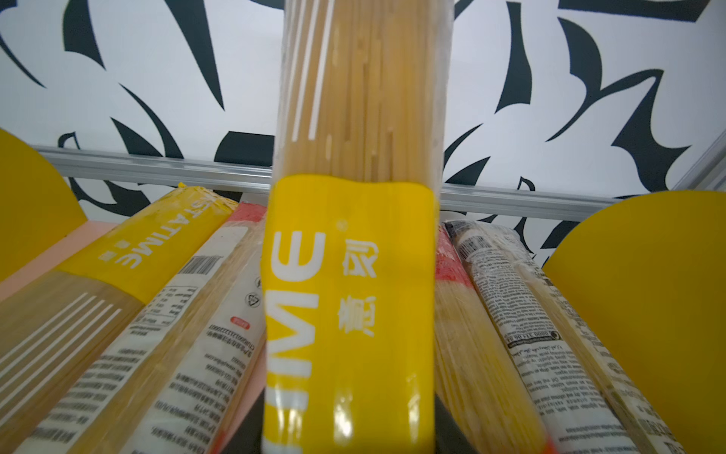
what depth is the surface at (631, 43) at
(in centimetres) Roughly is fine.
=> 30 cm.
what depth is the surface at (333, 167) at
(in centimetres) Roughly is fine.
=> 7 cm.
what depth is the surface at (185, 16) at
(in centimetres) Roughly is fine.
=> 29 cm.
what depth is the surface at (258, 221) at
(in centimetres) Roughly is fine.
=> 24 cm.
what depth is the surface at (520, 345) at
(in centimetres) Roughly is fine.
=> 18 cm.
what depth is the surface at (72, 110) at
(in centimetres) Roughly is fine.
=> 36 cm.
